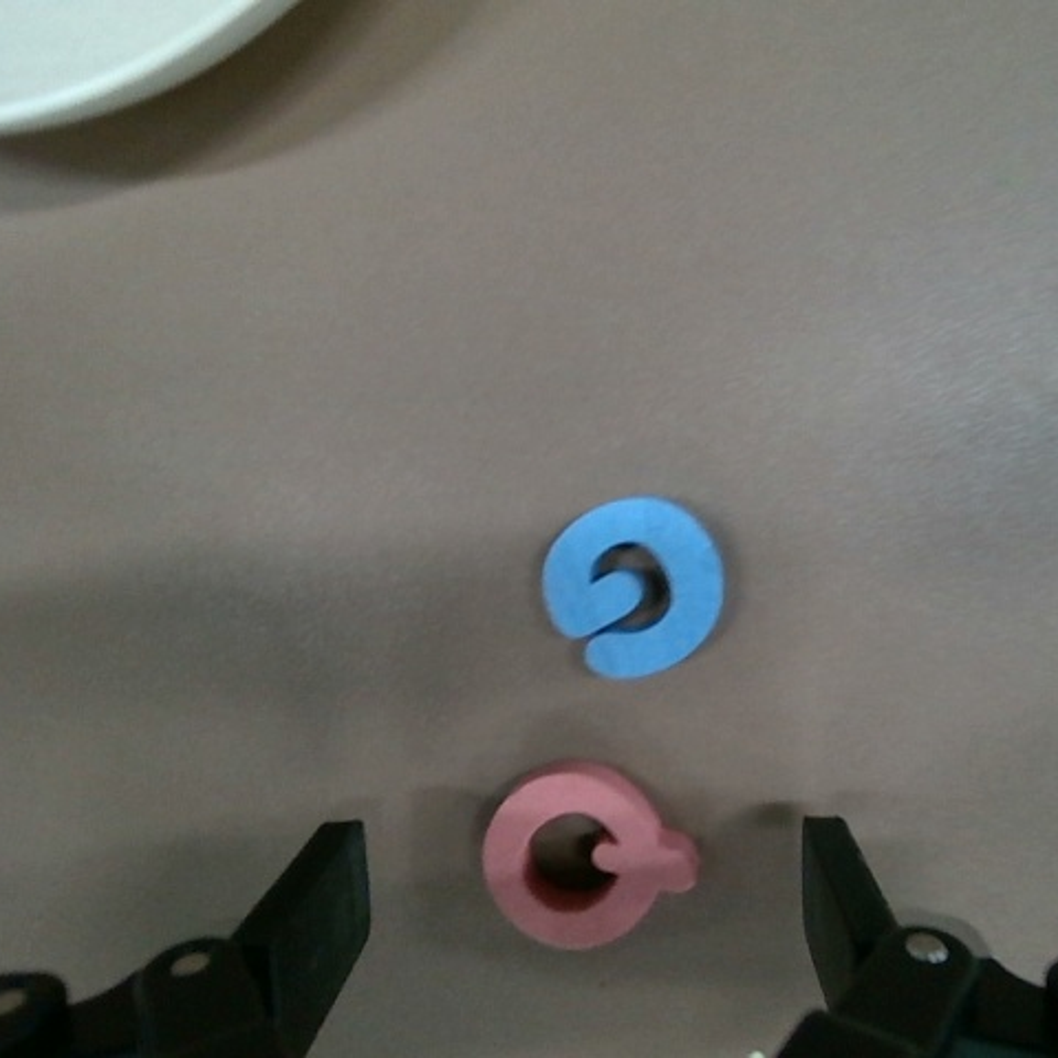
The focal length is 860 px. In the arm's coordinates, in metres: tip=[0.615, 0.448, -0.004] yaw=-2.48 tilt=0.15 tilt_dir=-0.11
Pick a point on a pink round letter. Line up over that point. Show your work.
Pink round letter: pixel (554, 889)
Spot straight below the gripper: (584, 843)
Offset right in the image ≈ -0.005 m
Offset up in the image ≈ -0.009 m
Image right, in the arm's axes = (cos(yaw), sin(yaw)) = (cos(-2.48), sin(-2.48)) = (-0.789, -0.614)
Image up, in the arm's axes = (-sin(yaw), cos(yaw)) = (0.614, -0.789)
Move = offset right × image right + offset up × image up = -0.005 × (-0.789, -0.614) + (-0.009) × (0.614, -0.789) = (-0.002, 0.010) m
Goal = tip + move = (0.615, 0.448) + (-0.002, 0.010) = (0.613, 0.458) m
Length of the move = √((-0.002)² + 0.010²) = 0.010 m
Lined up before moving (within 0.02 m)? 0.010 < 0.02, so yes
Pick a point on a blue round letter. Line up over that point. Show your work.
Blue round letter: pixel (631, 587)
Spot straight below the gripper: (584, 843)
Offset right in the image ≈ 0.011 m
Offset up in the image ≈ 0.050 m
Image right, in the arm's axes = (cos(yaw), sin(yaw)) = (cos(-2.48), sin(-2.48)) = (-0.789, -0.614)
Image up, in the arm's axes = (-sin(yaw), cos(yaw)) = (0.614, -0.789)
Move = offset right × image right + offset up × image up = 0.011 × (-0.789, -0.614) + 0.050 × (0.614, -0.789) = (0.022, -0.046) m
Goal = tip + move = (0.615, 0.448) + (0.022, -0.046) = (0.637, 0.402) m
Length of the move = √(0.022² + (-0.046)²) = 0.051 m
Lined up before moving (within 0.02 m)? 0.051 ≥ 0.02, so no
